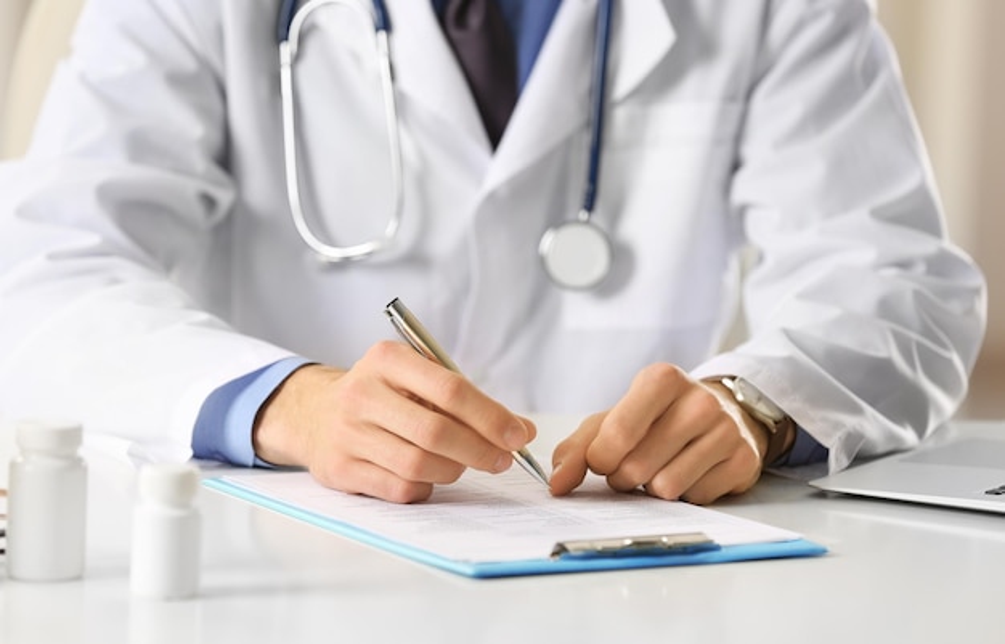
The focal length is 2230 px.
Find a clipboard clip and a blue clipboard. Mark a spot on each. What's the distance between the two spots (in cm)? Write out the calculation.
Clipboard clip: at (634, 546), depth ≈ 123.7 cm
Blue clipboard: at (549, 561), depth ≈ 121.4 cm
Difference across the image ≈ 4.8 cm
Depth difference = 123.7 - 121.4 = 2.3 cm
Total distance = sqrt(difference across the image^2 + depth difference^2) = sqrt(4.8^2 + 2.3^2) = 5.3 cm
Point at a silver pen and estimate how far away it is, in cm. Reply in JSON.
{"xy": [440, 357], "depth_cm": 141.1}
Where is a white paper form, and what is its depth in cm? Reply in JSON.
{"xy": [506, 516], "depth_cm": 133.9}
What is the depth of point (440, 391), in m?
1.373
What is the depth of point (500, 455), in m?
1.377
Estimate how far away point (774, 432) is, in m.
1.596
